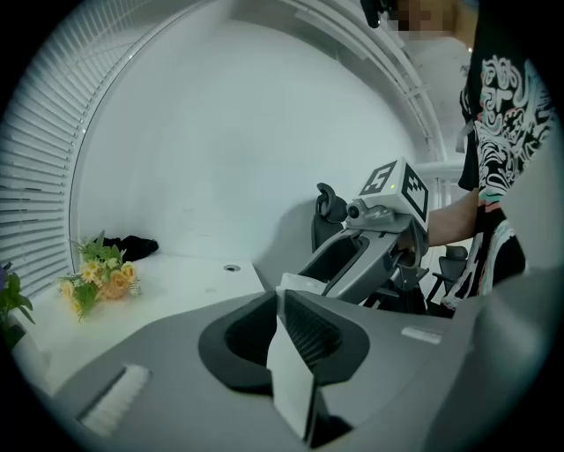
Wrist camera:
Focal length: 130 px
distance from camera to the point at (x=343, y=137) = 78 cm
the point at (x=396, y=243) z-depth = 11 cm
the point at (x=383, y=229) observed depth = 12 cm
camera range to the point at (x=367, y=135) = 88 cm
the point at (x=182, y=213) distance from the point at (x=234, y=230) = 24 cm
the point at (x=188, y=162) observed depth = 47 cm
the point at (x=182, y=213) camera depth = 49 cm
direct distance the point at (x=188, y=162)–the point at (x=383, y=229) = 68 cm
